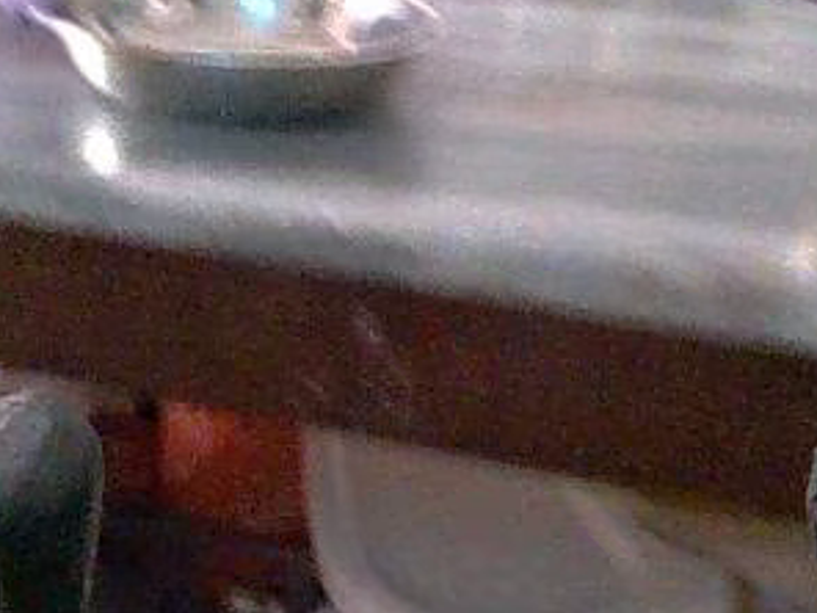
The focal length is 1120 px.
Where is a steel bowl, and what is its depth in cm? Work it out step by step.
Position in the image: (175, 56)
Endpoints: (64, 42), (429, 42)
Size in the image = 429 − 64 = 365 px
Physical size ≈ 12.0 cm
Depth = focal length × physical size ÷ size in the image = 1120 × 12.0 ÷ 365 = 36.8 cm
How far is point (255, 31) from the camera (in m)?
0.427
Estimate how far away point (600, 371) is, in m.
0.314
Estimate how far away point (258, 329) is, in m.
0.339
